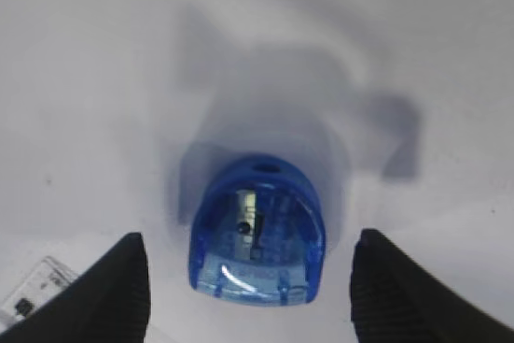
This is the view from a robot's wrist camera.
Measured from the fingertips, the pencil sharpener at pixel (257, 230) is 4 mm away.
